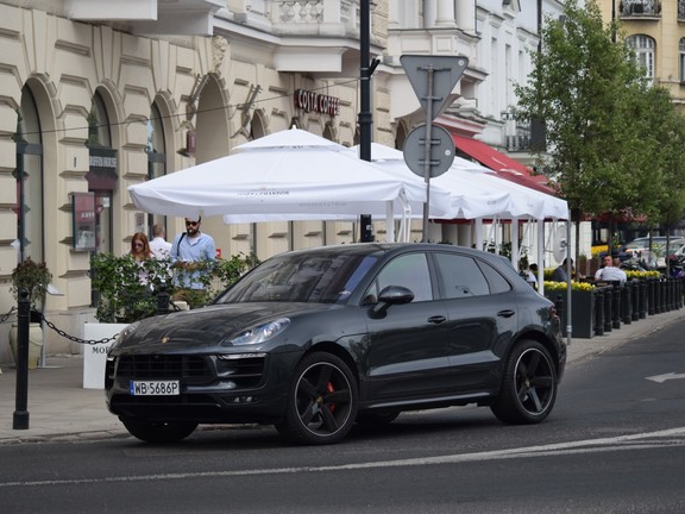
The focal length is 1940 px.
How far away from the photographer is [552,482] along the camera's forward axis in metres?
11.0

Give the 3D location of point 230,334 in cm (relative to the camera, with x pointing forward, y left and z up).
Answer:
(1322, 77, -53)

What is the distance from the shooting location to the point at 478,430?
587 inches

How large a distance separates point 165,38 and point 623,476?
61.9ft

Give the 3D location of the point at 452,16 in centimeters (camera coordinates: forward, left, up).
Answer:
(4504, -256, 560)

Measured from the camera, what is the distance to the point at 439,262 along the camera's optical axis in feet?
49.3

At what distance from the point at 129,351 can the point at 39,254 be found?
11.9 m

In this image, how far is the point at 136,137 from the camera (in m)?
27.8

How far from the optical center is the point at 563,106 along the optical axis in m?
38.6

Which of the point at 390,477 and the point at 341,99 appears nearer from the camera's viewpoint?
the point at 390,477

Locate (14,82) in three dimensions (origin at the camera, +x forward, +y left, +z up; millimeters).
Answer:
(23468, 3970, 2111)

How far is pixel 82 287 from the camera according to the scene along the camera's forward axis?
84.9ft

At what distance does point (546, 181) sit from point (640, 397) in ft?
73.0

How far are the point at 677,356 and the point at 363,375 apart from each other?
507 inches

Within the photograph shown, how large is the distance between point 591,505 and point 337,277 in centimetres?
464

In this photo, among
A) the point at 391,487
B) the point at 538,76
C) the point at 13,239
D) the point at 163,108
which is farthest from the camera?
the point at 538,76

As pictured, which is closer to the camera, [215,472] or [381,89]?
[215,472]

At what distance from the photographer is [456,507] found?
393 inches

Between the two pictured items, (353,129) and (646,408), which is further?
(353,129)

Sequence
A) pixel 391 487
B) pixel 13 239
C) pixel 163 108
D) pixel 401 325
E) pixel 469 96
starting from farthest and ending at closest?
pixel 469 96 → pixel 163 108 → pixel 13 239 → pixel 401 325 → pixel 391 487

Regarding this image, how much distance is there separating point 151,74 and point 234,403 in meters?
15.8

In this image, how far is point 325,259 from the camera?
1466cm

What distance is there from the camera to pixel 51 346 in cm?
2470
